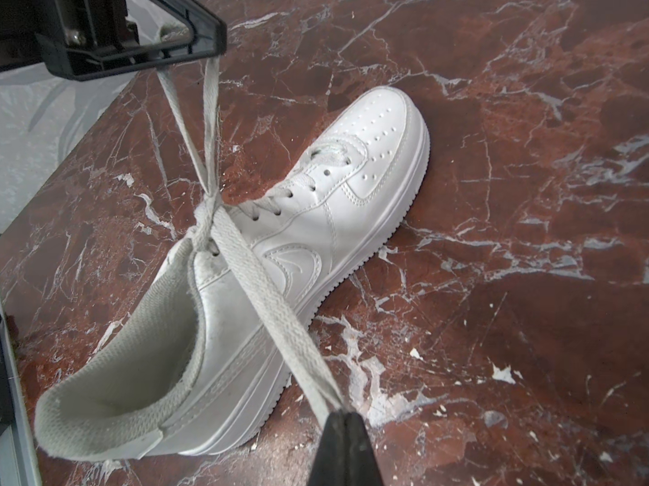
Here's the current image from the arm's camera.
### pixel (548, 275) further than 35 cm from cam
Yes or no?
no

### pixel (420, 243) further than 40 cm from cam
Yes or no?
no

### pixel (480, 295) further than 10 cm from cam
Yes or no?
yes

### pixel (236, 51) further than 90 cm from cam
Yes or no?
no

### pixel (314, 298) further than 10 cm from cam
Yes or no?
yes

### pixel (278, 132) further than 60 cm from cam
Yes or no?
no

